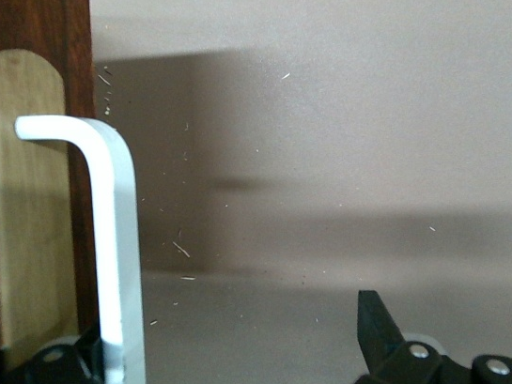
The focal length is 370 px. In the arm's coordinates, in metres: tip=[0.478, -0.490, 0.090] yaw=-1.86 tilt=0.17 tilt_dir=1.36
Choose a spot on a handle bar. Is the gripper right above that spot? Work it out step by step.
Handle bar: at (113, 245)
Going straight down, the gripper lands at: (284, 238)
Offset right in the image ≈ -0.026 m
Offset up in the image ≈ 0.045 m
Image right, in the arm's axes = (cos(yaw), sin(yaw)) = (cos(-1.86), sin(-1.86)) = (-0.285, -0.958)
Image up, in the arm's axes = (-sin(yaw), cos(yaw)) = (0.958, -0.285)
Move = offset right × image right + offset up × image up = -0.026 × (-0.285, -0.958) + 0.045 × (0.958, -0.285) = (0.051, 0.012) m
Goal = tip + move = (0.478, -0.490) + (0.051, 0.012) = (0.529, -0.478) m
Distance to move = √(0.051² + 0.012²) = 0.052 m
Lined up (within 0.02 m)? 0.052 ≥ 0.02, so no
